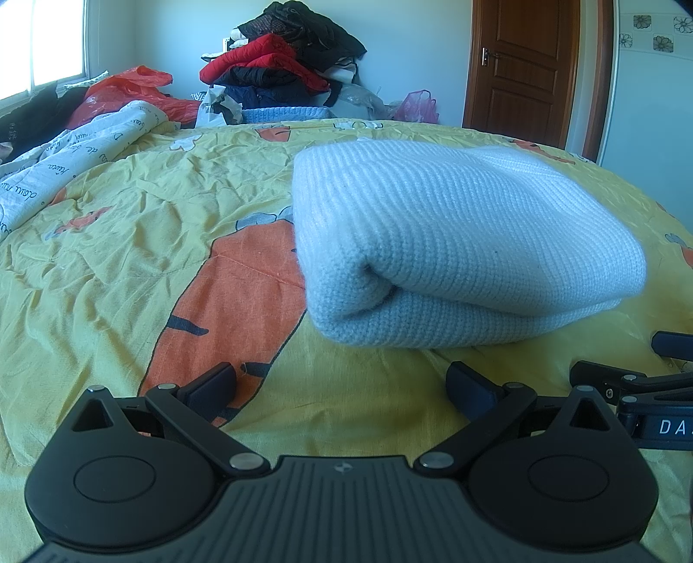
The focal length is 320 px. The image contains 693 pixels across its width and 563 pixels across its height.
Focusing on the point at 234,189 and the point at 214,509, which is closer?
the point at 214,509

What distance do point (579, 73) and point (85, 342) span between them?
9.486 feet

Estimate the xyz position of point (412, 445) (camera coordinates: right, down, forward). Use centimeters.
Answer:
(3.0, 6.5, 12.3)

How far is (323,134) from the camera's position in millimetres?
517

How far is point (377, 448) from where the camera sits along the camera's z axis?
123 millimetres

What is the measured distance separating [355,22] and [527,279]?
2360 mm

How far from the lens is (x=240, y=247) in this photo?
0.744 ft

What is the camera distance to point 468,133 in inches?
25.34

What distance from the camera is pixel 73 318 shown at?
160 mm

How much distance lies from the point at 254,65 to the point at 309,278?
1.679 metres

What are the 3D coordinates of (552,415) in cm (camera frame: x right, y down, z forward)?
(6.3, 3.8, 7.7)

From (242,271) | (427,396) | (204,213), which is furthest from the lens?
(204,213)

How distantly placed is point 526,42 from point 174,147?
2.443 metres

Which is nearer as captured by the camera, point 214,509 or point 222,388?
point 214,509

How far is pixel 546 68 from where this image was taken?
1.602 metres

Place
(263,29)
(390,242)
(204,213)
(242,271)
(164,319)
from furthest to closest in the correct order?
(263,29) > (204,213) > (242,271) > (164,319) > (390,242)

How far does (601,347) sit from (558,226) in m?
0.083

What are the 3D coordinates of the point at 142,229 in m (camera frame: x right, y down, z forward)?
(-0.175, -0.053, 0.245)

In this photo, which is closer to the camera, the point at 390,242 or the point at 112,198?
the point at 390,242

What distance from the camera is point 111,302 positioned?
176 millimetres

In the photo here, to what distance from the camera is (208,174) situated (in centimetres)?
35.1

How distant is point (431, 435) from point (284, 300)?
10.8 cm

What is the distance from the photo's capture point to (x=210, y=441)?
6.6 centimetres
